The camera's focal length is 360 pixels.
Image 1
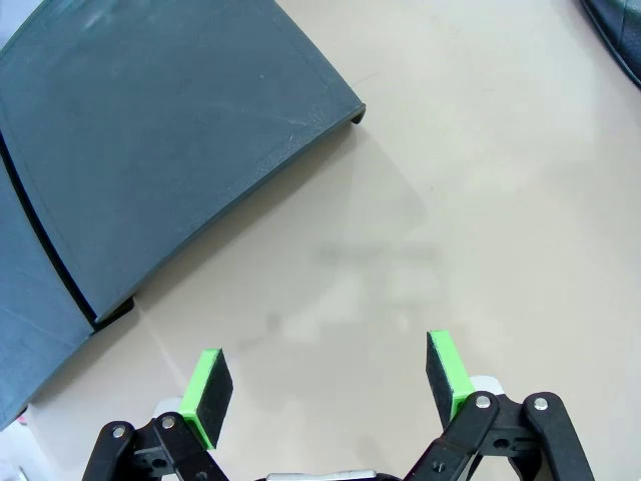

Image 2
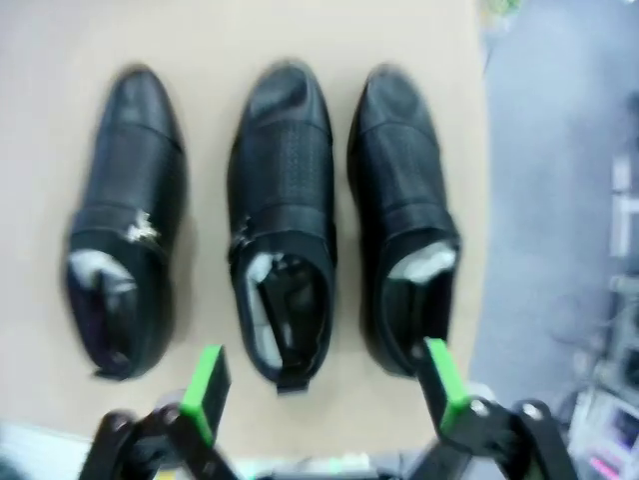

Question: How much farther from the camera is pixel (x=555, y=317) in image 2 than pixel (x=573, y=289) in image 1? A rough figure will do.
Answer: 119 centimeters

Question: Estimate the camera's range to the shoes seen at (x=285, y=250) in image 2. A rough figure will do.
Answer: about 24 centimeters

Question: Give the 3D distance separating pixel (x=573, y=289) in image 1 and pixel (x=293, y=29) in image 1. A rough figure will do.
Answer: about 25 centimeters

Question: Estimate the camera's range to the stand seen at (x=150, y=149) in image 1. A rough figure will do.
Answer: about 19 centimeters

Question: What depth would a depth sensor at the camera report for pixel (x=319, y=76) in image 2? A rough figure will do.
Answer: about 32 centimeters

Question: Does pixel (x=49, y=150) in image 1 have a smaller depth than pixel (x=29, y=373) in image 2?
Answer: yes

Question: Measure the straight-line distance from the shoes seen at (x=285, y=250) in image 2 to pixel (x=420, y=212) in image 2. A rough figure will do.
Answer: about 10 centimeters

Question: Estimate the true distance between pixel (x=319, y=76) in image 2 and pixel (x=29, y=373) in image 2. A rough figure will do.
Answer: about 46 centimeters

